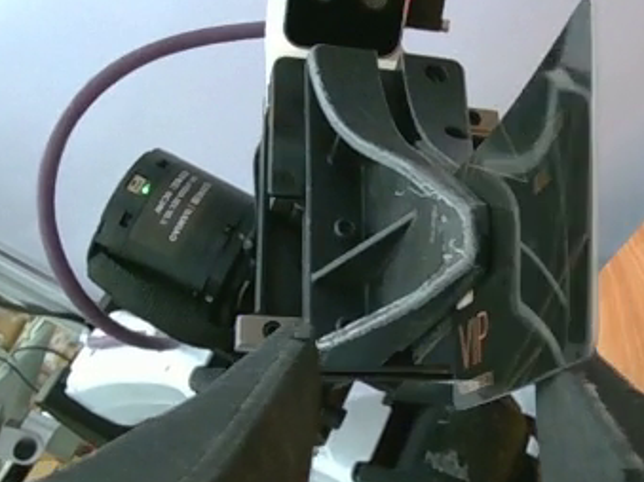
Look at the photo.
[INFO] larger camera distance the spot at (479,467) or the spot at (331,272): spot at (479,467)
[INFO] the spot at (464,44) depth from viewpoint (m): 0.653
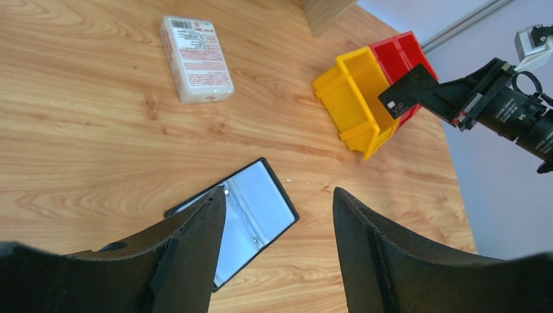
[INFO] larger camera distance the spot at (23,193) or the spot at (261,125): spot at (261,125)
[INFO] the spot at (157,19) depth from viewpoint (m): 0.373
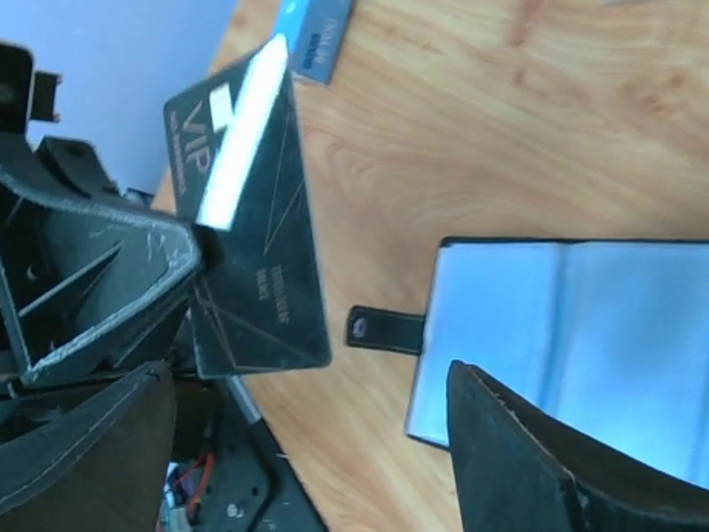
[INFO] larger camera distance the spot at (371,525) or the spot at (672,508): spot at (371,525)
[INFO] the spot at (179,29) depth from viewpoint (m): 0.619
